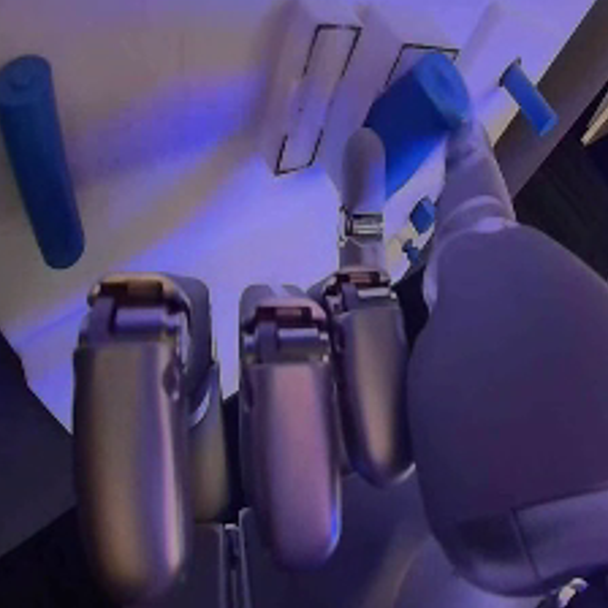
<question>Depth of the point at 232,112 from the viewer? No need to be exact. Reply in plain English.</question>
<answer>The point at 232,112 has a depth from the camera of 12cm.</answer>
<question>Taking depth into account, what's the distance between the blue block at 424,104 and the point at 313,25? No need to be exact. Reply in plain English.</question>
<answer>A string stretched from the blue block at 424,104 to the point at 313,25 would measure 4cm.</answer>
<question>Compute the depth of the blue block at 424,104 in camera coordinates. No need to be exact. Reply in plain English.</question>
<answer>The camera is separated from the blue block at 424,104 by 11cm.</answer>
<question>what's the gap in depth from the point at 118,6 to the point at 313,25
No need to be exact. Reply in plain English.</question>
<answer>From the viewpoint, the point at 313,25 is farther than the point at 118,6 by approximately 2cm.</answer>
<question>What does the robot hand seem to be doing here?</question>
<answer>Picking up or placing a blue piece</answer>
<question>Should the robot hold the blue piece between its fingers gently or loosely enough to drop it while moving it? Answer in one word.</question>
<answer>Gently</answer>
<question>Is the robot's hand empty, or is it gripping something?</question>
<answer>It is gripping a blue piece between its thumb and a finger.</answer>
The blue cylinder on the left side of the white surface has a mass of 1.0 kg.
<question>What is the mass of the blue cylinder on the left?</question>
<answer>1.0 kg</answer>
